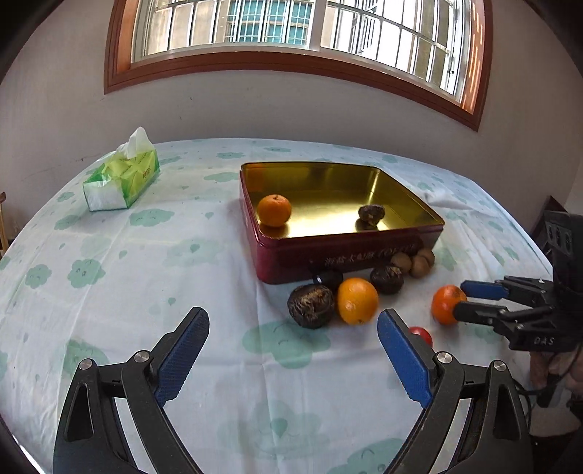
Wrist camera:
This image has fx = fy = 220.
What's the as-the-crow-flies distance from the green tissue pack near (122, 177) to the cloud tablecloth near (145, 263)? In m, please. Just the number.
0.160

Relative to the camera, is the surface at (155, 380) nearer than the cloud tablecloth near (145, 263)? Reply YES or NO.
YES.

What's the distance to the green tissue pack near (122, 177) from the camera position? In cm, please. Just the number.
24.8

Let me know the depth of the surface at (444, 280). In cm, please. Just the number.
22.9

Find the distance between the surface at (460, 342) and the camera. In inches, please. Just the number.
6.4

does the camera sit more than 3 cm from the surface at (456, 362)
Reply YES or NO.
YES.

